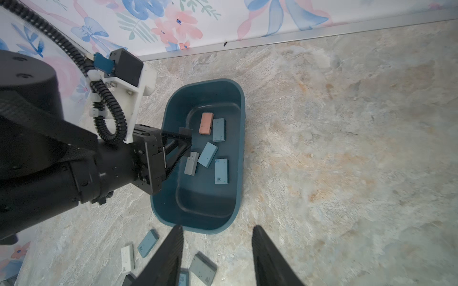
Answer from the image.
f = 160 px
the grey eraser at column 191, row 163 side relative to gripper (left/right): left
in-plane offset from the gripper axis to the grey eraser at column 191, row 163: 5.8 cm left / 9.5 cm down
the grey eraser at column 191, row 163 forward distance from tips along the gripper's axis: 21.4 cm
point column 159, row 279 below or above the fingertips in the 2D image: below
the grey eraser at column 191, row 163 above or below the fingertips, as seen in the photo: above
